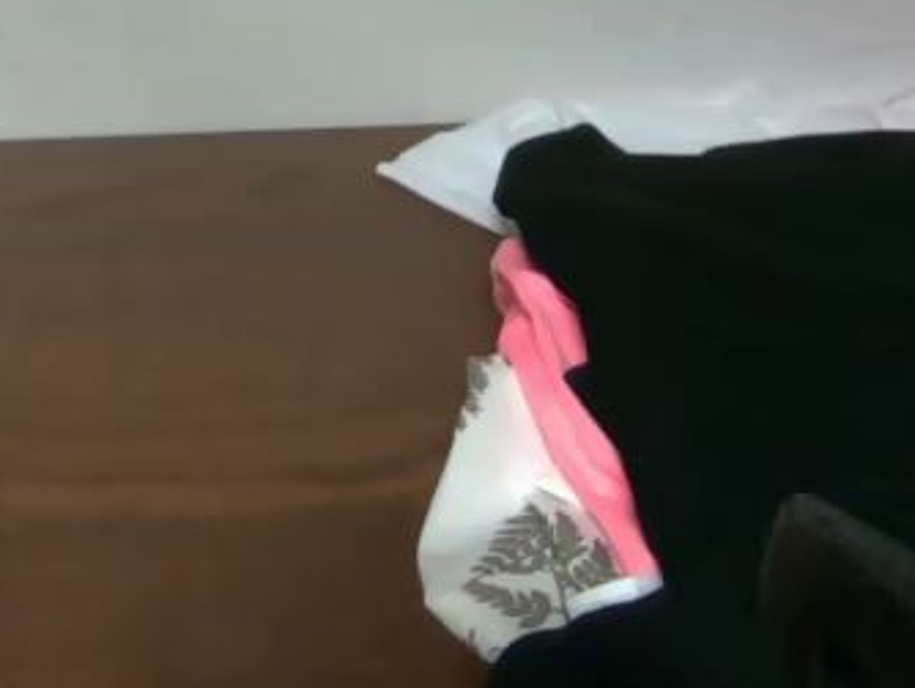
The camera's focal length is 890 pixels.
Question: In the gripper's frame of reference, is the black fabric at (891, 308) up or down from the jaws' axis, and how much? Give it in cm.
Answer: 9.6 cm down

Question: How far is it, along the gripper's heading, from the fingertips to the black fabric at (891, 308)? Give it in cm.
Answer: about 22.9 cm

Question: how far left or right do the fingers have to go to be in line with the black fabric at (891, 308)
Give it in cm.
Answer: 21.7 cm right

